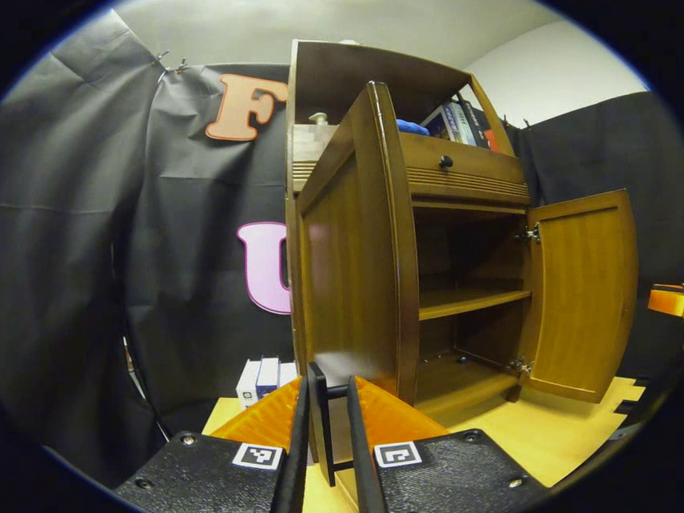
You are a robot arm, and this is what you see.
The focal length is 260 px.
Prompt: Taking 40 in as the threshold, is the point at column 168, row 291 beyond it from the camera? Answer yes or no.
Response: no

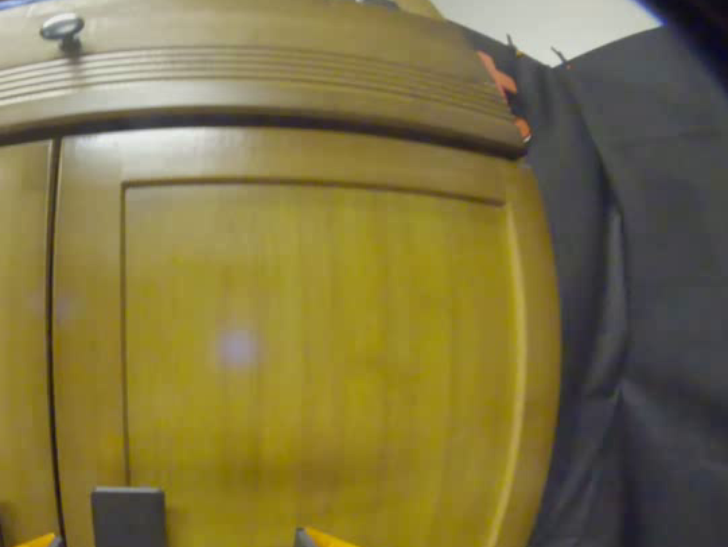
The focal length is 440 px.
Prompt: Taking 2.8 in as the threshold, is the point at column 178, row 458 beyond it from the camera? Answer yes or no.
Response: yes

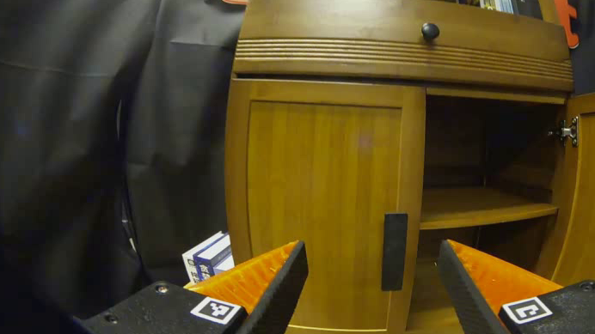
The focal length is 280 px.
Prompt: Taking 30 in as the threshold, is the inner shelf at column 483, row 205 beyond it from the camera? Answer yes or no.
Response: no

